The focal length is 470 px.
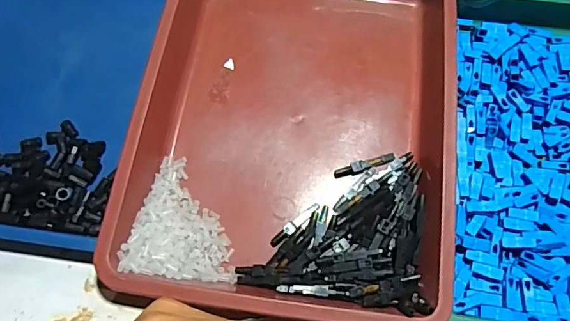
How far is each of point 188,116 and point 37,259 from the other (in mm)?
174

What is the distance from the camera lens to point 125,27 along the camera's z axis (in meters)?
0.480

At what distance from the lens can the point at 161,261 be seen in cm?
37.7

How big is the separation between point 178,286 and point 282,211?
10.6cm

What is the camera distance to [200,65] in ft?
1.498

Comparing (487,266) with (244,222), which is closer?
(487,266)

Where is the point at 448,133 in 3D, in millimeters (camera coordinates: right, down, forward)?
(136, -23, 388)

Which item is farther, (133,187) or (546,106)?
(546,106)

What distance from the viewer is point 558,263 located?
0.381 m

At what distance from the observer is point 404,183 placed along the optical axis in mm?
409

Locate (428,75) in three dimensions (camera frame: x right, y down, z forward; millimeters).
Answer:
(133, -79, 432)

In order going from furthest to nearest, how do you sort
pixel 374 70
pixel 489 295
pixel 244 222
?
pixel 374 70
pixel 244 222
pixel 489 295

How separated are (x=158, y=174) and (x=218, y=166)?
0.053 meters

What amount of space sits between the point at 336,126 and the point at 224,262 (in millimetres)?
159

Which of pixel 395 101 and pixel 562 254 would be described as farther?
pixel 395 101

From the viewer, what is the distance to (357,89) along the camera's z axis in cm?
45.9

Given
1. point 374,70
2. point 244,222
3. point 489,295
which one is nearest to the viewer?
point 489,295

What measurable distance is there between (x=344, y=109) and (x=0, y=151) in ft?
1.060

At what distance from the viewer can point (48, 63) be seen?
1.523 ft

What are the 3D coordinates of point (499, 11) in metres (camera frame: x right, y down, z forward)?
(0.215, -0.150, 0.462)

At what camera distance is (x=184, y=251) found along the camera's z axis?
0.391m

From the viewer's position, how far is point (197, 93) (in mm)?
450

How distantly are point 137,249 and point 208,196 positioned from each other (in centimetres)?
7.7
